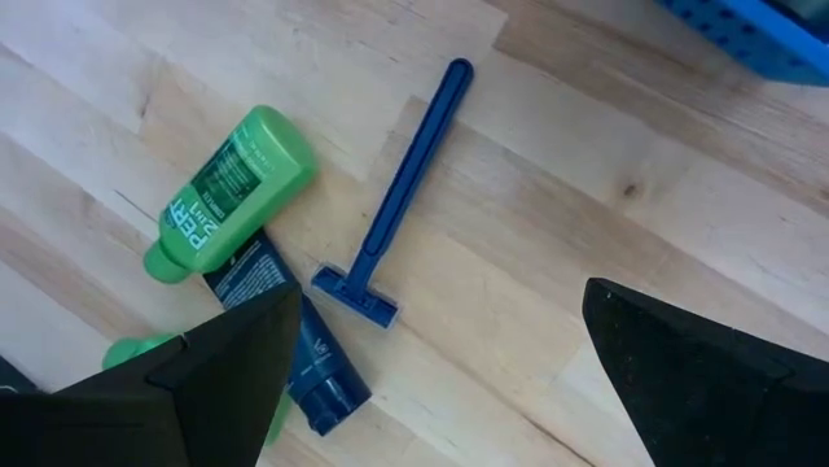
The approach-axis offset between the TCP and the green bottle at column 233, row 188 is 7 centimeters.
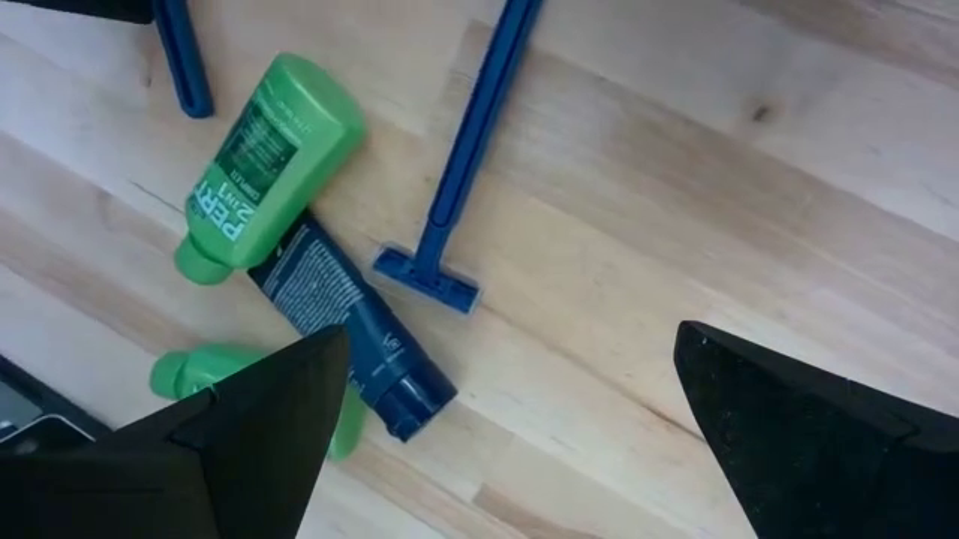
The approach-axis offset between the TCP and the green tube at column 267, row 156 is 7 centimeters.
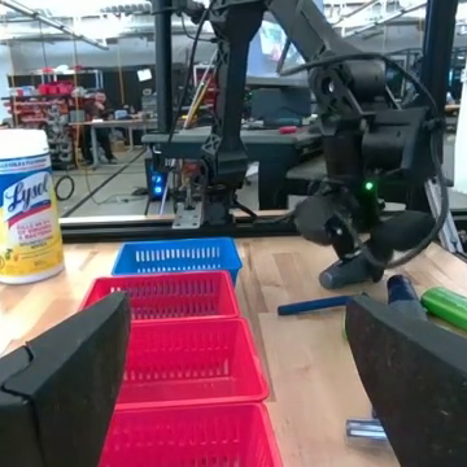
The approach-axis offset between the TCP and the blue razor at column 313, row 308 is 27 centimeters.
